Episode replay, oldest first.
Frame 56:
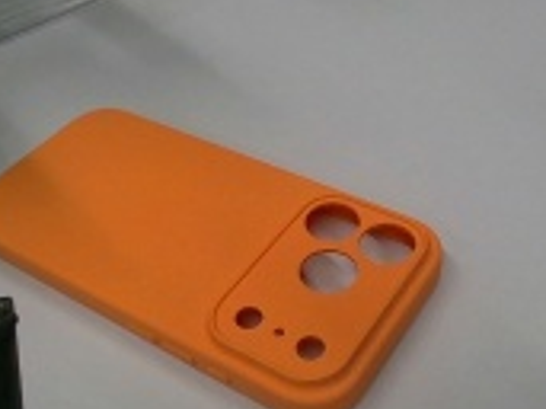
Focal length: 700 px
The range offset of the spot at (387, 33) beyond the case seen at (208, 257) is 4in.
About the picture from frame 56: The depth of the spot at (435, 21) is 13in.
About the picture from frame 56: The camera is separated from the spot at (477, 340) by 8in.
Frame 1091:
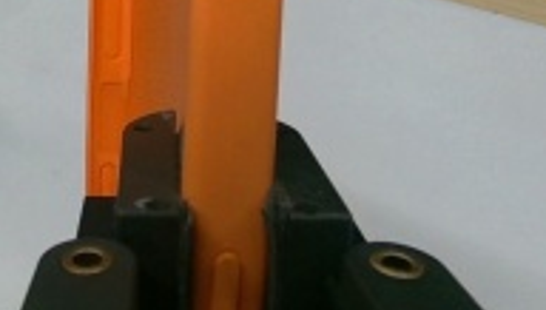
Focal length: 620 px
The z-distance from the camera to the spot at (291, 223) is 3in.
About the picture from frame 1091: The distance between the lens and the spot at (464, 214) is 10in.
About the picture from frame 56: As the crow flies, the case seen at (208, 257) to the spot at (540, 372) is 4in.
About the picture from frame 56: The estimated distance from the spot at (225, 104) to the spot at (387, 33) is 3in.
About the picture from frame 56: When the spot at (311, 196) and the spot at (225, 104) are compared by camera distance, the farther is the spot at (225, 104).
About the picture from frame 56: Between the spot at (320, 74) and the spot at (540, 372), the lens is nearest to the spot at (540, 372).
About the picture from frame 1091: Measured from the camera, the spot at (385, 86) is 13in away.
